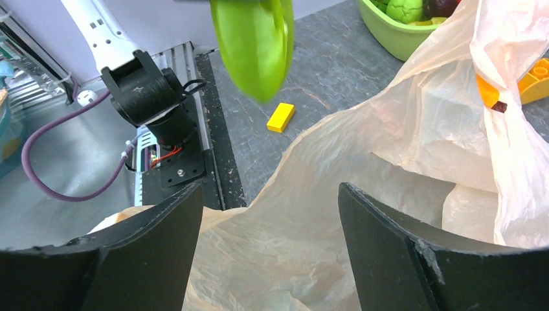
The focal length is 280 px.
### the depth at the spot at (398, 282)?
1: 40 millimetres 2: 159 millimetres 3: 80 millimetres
3: 80 millimetres

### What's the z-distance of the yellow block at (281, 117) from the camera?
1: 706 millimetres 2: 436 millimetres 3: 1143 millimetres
2: 436 millimetres

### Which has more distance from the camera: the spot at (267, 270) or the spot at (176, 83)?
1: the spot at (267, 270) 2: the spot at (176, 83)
2: the spot at (176, 83)

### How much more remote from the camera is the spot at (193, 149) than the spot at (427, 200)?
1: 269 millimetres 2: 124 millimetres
2: 124 millimetres

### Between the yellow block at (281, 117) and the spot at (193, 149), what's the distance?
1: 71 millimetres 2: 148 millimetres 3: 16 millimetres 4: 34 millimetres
2: 148 millimetres

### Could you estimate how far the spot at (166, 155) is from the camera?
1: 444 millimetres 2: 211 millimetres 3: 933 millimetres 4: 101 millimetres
1: 444 millimetres

